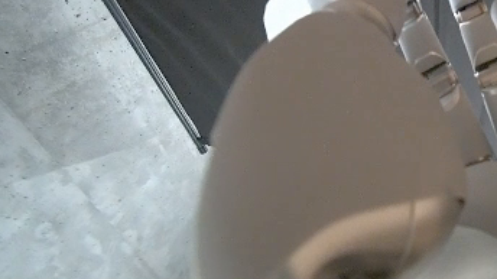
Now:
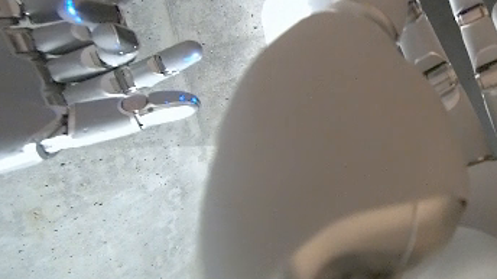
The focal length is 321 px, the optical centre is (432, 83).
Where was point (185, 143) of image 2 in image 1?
[34, 172]
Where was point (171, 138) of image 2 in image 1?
[9, 172]
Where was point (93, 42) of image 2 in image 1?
out of view
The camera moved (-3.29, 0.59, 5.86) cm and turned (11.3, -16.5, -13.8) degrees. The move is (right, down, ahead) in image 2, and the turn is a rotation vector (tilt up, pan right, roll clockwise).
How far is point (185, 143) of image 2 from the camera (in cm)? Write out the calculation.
Match in image 1: (34, 172)
Lens distortion: small, but non-square pixels can throw off triangulation
Estimated depth ≈ 84.4 cm
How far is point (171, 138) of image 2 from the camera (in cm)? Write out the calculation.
Match in image 1: (9, 172)
Lens distortion: small, but non-square pixels can throw off triangulation
Estimated depth ≈ 81.0 cm
